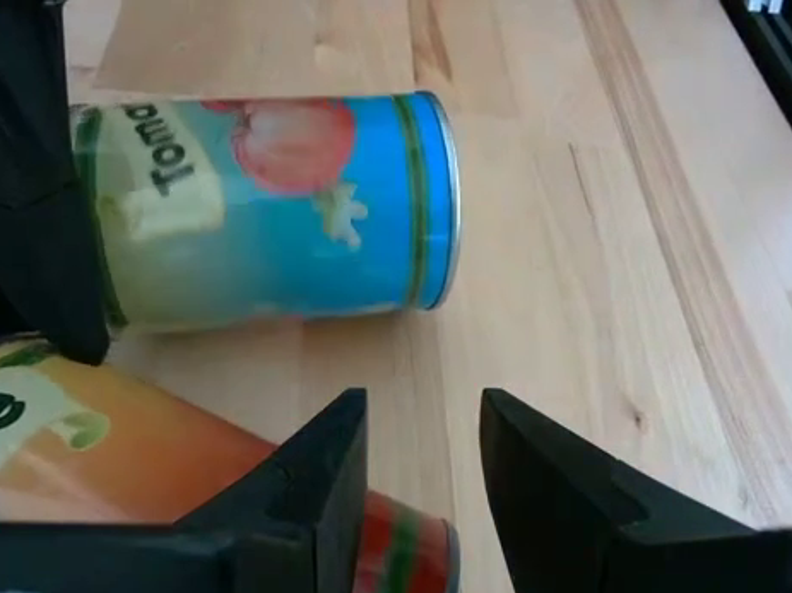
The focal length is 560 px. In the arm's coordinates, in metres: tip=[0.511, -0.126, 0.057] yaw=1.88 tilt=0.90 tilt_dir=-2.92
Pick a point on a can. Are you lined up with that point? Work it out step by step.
Can: pixel (274, 202)
Going straight down, the gripper lands at: (388, 479)
Offset right in the image ~ -0.031 m
Offset up in the image ~ 0.040 m
Image right, in the arm's axes = (cos(yaw), sin(yaw)) = (cos(1.88), sin(1.88)) = (-0.304, 0.953)
Image up, in the arm's axes = (-sin(yaw), cos(yaw)) = (-0.953, -0.304)
Move = offset right * image right + offset up * image up = -0.031 * (-0.304, 0.953) + 0.040 * (-0.953, -0.304) = (-0.029, -0.042) m
Target = tip + move = (0.511, -0.126) + (-0.029, -0.042) = (0.482, -0.168) m
Length of the move = sqrt((-0.029)**2 + (-0.042)**2) = 0.051 m
Lined up (within 0.02 m)? 0.051 >= 0.02, so no
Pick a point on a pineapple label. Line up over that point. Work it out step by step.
Pineapple label: pixel (9, 407)
Going straight down, the gripper lands at: (388, 479)
Offset right in the image ~ -0.069 m
Offset up in the image ~ -0.008 m (measured in the arm's xy plane; from this camera angle, the point appears above the landing spot)
Image right, in the arm's axes = (cos(yaw), sin(yaw)) = (cos(1.88), sin(1.88)) = (-0.304, 0.953)
Image up, in the arm's axes = (-sin(yaw), cos(yaw)) = (-0.953, -0.304)
Move = offset right * image right + offset up * image up = -0.069 * (-0.304, 0.953) + (-0.008) * (-0.953, -0.304) = (0.029, -0.063) m
Target = tip + move = (0.511, -0.126) + (0.029, -0.063) = (0.540, -0.189) m
Length of the move = sqrt(0.029**2 + (-0.063)**2) = 0.069 m
Lined up before the move (within 0.02 m)? 0.069 >= 0.02, so no
